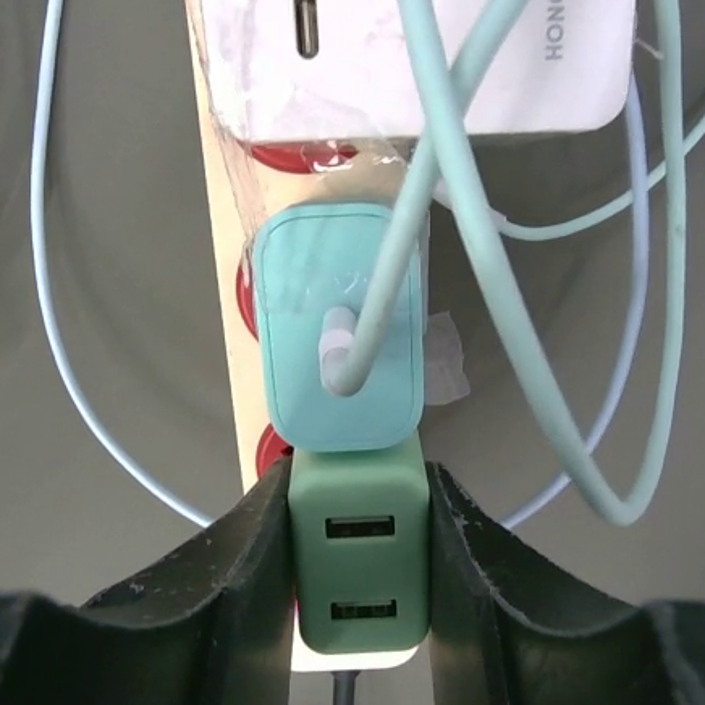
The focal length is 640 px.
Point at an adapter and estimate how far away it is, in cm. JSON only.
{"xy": [359, 505], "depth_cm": 11.6}
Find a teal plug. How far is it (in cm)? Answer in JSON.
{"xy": [317, 248], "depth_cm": 10.6}
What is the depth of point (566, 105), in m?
0.094
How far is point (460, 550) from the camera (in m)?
0.092
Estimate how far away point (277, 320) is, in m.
0.110
